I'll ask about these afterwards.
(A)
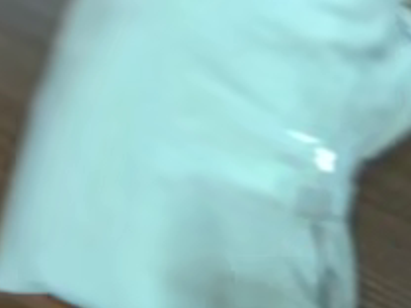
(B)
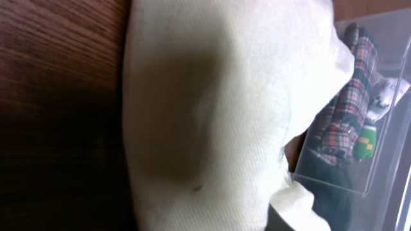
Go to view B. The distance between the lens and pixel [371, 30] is 30.9 centimeters.
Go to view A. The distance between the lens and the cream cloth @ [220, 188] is 26.1 centimeters.
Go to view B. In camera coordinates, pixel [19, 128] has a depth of 7.2 centimeters.
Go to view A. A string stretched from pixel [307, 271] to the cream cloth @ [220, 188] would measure 5.0 centimeters.
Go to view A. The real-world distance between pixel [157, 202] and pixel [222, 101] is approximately 4.8 centimeters.
